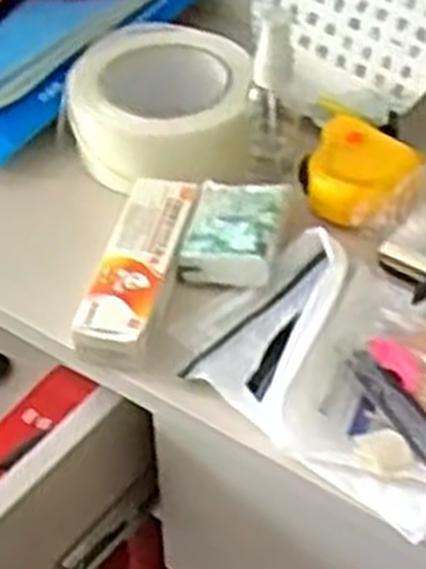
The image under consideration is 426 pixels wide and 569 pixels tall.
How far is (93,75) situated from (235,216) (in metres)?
0.16

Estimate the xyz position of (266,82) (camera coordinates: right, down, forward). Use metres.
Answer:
(0.031, -0.118, 0.660)

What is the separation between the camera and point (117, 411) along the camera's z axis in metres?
0.66

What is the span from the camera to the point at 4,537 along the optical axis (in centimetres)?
60.4

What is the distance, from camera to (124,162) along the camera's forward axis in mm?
717

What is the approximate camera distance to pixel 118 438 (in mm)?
672

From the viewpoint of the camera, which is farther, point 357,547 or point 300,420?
point 357,547

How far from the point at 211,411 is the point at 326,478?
0.258 feet

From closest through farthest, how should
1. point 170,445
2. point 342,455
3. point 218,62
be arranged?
point 342,455 → point 170,445 → point 218,62

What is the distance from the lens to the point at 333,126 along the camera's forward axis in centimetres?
72.9

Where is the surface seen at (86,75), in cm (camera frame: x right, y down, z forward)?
(-8.7, -14.0, 75.4)

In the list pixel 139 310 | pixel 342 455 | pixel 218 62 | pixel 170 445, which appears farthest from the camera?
pixel 218 62

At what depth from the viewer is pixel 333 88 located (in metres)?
0.75

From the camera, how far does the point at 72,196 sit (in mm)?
783

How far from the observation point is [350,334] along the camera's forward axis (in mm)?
610

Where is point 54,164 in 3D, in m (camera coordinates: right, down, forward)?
(-0.113, -0.084, 0.777)

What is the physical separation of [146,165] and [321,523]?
267 mm

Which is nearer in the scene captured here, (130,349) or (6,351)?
(130,349)

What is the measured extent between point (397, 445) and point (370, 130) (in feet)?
0.83

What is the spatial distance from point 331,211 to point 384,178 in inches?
1.60

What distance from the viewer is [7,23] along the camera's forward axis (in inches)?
31.76
